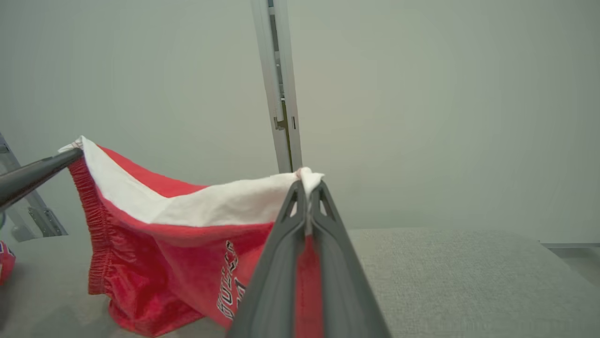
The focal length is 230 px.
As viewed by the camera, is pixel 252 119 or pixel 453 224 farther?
pixel 453 224

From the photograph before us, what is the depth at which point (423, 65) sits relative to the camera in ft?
1.779

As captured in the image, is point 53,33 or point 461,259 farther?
point 53,33

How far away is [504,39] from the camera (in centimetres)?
49.7

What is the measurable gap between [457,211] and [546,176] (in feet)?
0.809

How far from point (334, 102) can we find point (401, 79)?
0.558ft

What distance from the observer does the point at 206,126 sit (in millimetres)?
670

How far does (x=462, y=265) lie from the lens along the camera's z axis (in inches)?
12.51

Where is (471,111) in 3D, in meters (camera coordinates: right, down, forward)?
(0.430, -0.142, 0.572)

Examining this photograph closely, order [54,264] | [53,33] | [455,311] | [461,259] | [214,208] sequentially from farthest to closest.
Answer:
1. [53,33]
2. [54,264]
3. [461,259]
4. [455,311]
5. [214,208]

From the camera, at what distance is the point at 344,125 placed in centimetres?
62.7

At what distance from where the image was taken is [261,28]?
552 mm

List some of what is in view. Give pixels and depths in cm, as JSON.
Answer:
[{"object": "lettering", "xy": [227, 280], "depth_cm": 15.8}]

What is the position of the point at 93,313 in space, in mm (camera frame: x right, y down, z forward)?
(-265, 186, 281)

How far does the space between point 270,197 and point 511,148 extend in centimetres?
75.0

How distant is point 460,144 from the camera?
0.612 m

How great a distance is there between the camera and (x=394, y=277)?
30.7cm

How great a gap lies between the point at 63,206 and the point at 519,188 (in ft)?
5.138
